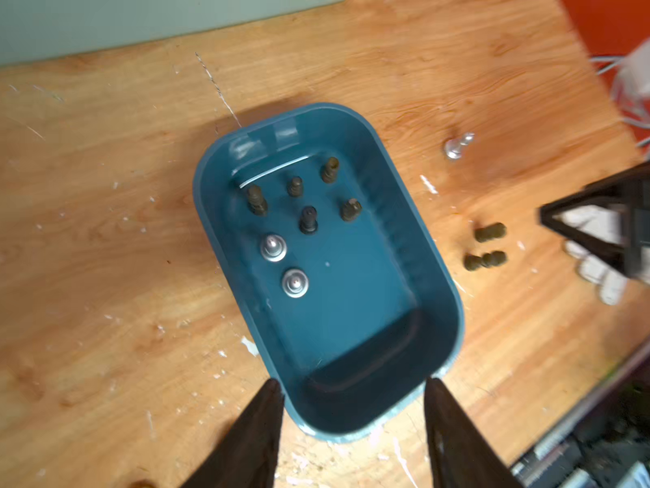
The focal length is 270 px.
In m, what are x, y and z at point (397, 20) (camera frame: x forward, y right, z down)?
(0.355, 0.099, -0.284)

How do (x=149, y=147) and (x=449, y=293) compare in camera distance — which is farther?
(x=149, y=147)

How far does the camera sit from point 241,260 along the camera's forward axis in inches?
10.54

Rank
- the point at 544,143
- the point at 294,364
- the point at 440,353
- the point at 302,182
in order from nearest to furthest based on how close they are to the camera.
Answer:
the point at 440,353 → the point at 294,364 → the point at 302,182 → the point at 544,143

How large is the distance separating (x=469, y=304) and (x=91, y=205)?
39.3cm

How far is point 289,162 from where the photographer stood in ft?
0.973

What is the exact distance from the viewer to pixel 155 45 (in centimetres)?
29.8

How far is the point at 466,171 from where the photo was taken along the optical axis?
0.333 m

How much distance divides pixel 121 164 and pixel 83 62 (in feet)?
0.346

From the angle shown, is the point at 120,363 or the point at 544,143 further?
the point at 544,143

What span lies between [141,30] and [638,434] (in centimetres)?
67.7

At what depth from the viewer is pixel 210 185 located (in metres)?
0.236

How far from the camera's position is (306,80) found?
1.048 feet

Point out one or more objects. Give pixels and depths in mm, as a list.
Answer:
- storage box (355, 295): 285 mm

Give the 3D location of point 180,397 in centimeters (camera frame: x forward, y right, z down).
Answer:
(25.2, -12.3, 12.4)

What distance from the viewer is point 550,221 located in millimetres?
229

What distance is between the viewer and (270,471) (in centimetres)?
8.8

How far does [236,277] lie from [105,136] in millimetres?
197
